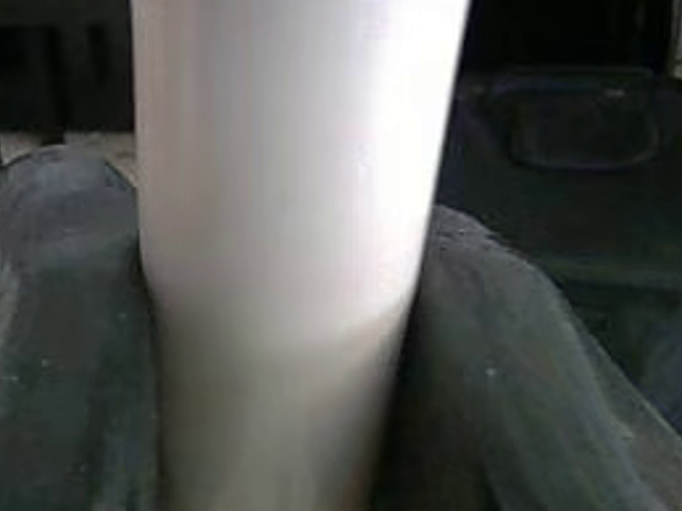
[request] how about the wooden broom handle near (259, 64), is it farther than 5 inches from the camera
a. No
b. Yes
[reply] a
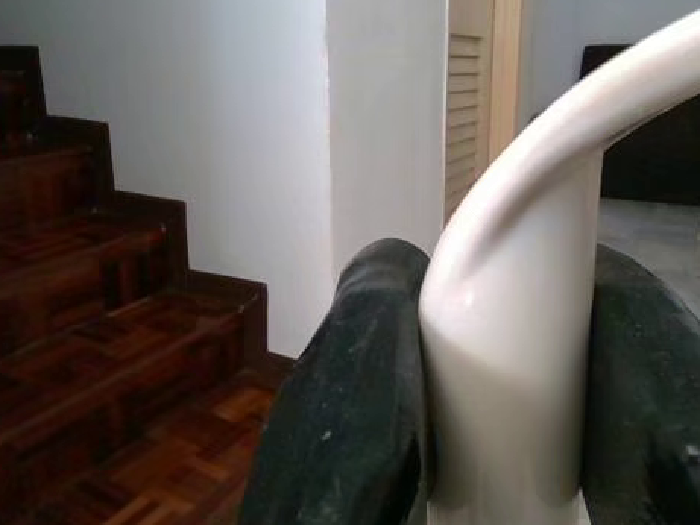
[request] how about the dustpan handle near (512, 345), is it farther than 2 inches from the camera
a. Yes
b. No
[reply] a
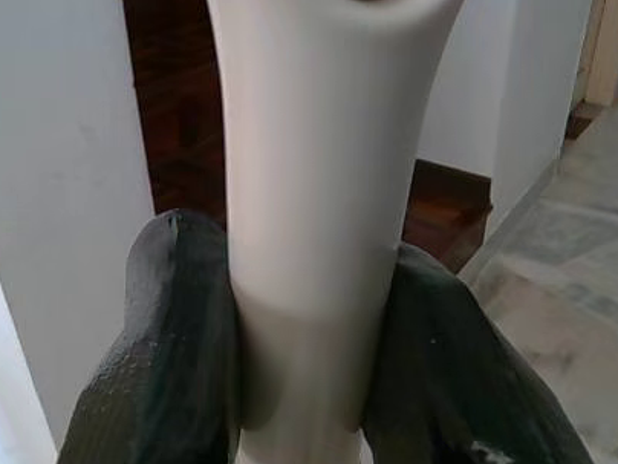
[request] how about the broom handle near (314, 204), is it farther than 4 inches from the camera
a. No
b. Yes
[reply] a
